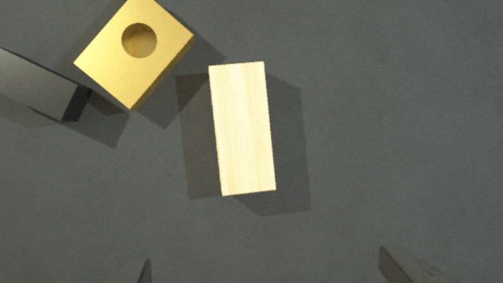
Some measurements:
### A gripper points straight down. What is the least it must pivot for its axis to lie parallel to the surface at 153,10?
90°

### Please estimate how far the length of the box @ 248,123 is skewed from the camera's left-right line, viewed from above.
84°

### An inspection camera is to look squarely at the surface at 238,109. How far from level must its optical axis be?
90°

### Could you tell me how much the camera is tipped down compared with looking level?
83°

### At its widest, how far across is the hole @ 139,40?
3 centimetres

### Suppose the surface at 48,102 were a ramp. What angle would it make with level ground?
0°

